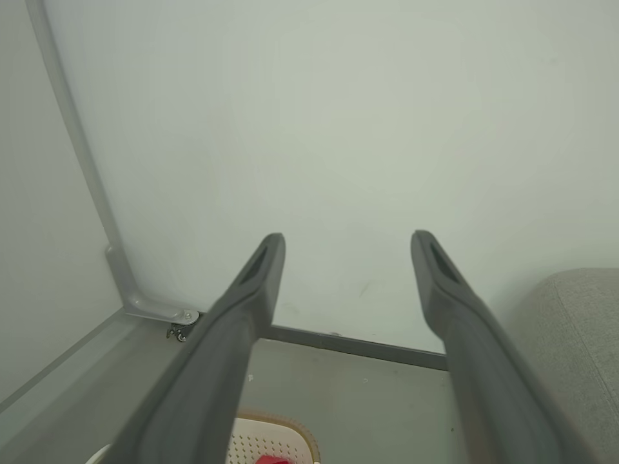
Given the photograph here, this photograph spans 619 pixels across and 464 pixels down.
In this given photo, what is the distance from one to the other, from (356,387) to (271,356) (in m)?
0.215

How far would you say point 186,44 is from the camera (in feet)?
1.735

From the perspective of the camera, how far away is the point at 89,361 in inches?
29.74

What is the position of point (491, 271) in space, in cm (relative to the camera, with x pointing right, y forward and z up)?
(31.9, 53.8, -7.0)

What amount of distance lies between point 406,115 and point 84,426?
831 millimetres

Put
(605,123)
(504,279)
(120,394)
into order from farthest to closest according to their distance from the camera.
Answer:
(120,394) > (504,279) > (605,123)

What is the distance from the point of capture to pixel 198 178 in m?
0.649

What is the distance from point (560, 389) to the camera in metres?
0.322

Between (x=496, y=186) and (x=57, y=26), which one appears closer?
(x=496, y=186)

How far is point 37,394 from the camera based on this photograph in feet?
2.134

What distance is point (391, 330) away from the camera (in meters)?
0.679

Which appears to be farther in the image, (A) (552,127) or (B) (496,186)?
(B) (496,186)

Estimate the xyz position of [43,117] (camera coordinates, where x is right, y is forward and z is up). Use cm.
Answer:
(-50.6, 61.8, 21.8)

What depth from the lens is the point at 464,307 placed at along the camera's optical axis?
0.073 m

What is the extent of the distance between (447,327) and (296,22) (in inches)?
19.93

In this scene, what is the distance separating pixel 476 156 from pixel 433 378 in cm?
48.5

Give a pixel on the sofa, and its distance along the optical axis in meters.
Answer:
[601,334], 0.316 meters

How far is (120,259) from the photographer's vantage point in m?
0.786
